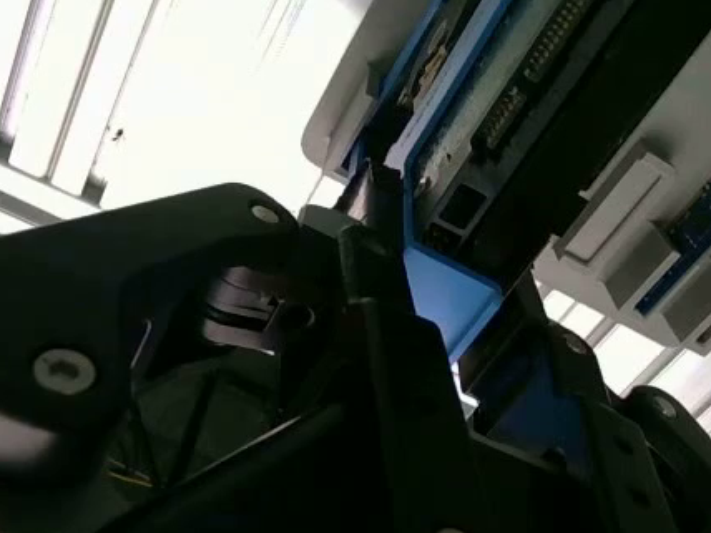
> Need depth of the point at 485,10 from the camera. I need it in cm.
~13.8 centimetres
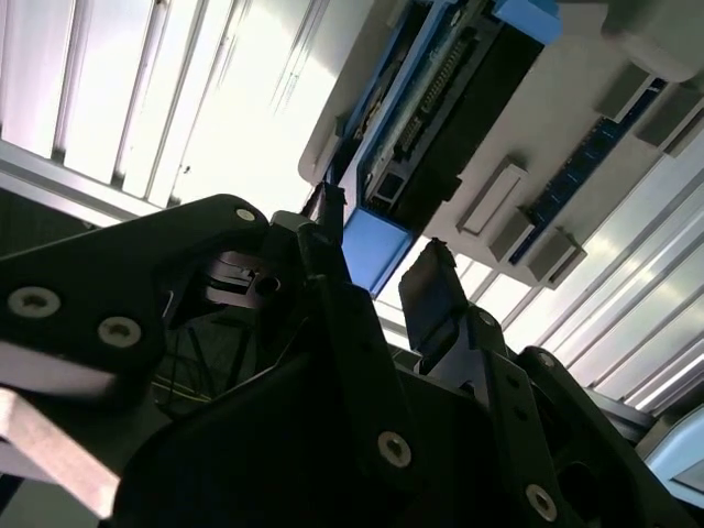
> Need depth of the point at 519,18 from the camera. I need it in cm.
~10.7 centimetres
